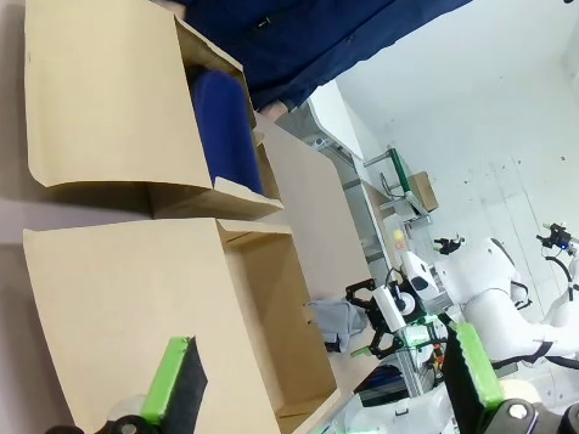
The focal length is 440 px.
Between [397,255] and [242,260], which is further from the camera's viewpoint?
[397,255]

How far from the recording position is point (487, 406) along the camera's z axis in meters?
0.092

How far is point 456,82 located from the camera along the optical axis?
10.840 feet

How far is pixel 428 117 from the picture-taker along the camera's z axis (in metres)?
3.634

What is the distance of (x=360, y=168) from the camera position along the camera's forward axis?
2.156m

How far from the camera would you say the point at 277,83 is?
891mm

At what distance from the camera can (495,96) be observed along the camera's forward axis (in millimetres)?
3443

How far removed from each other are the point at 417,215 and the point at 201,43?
238.1cm

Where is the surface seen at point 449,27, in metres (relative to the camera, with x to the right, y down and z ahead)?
(1.087, -1.315, 2.714)

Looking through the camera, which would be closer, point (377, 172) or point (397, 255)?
point (397, 255)

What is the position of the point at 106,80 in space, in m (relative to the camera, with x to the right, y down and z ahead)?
(-0.173, -0.127, 0.378)

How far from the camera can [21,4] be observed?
366 mm

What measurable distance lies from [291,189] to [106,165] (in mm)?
571

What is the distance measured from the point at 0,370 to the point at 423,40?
3.093 meters

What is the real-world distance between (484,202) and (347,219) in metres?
2.578

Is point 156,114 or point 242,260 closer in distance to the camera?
point 156,114

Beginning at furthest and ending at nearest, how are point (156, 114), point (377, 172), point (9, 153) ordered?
point (377, 172) > point (156, 114) > point (9, 153)

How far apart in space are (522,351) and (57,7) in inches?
33.57

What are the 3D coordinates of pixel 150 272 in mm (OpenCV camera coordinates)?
(-114, 45, 348)

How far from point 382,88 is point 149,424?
3.370 m

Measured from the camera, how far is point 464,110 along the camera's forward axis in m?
3.527

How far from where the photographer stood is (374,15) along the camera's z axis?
73.5 centimetres

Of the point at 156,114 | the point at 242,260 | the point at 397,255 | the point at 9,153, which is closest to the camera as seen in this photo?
the point at 9,153
